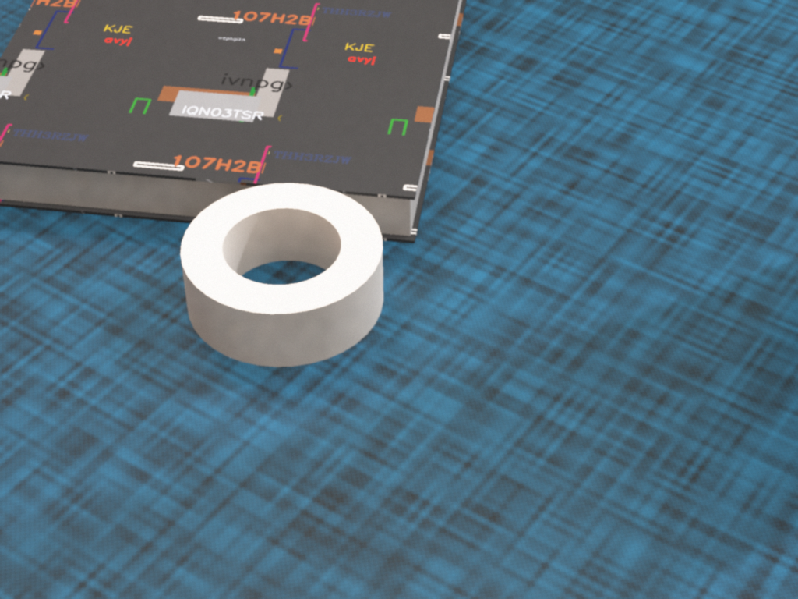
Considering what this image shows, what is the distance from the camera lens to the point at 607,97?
513 mm

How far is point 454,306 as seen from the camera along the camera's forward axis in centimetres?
44.0

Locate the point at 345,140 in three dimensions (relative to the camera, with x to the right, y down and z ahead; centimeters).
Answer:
(-1.6, -4.6, 46.8)

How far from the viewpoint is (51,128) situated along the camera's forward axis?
47.4cm

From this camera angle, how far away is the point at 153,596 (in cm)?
36.8

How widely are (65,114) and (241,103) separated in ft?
0.17

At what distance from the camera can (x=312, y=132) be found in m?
0.47

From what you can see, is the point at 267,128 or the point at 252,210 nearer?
the point at 252,210

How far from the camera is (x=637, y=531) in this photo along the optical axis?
38.1cm

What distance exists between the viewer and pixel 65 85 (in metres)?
0.49

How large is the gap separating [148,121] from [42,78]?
0.04m

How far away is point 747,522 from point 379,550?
8.8cm

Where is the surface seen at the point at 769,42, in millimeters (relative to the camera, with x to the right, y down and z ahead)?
(124, -86, 536)

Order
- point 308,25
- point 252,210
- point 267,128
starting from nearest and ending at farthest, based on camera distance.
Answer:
1. point 252,210
2. point 267,128
3. point 308,25

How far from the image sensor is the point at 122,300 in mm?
443

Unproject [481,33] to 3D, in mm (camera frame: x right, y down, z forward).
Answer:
(28, -90, 541)

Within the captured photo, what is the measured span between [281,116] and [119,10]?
8.1 centimetres

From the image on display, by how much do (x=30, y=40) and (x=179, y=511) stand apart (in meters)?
0.19

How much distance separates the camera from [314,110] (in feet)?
1.57

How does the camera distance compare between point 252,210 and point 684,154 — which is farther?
point 684,154

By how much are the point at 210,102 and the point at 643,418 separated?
166 mm

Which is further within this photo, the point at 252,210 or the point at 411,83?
the point at 411,83

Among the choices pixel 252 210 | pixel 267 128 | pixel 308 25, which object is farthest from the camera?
pixel 308 25
